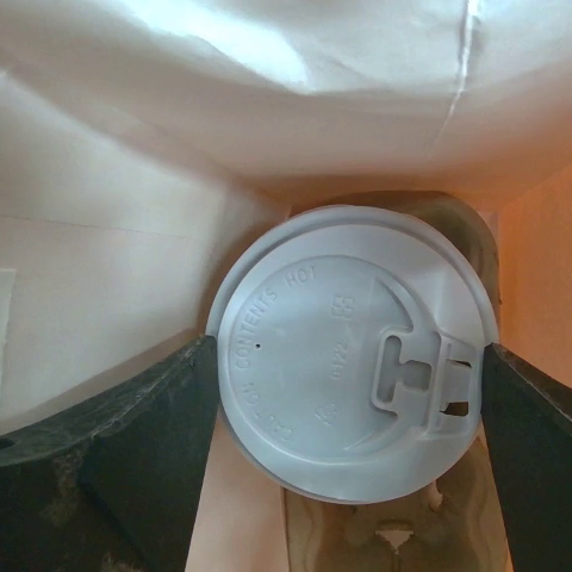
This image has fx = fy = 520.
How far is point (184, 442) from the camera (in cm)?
11.6
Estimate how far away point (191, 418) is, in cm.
12.0
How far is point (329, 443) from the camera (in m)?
0.146
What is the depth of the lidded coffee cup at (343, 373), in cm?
14.6
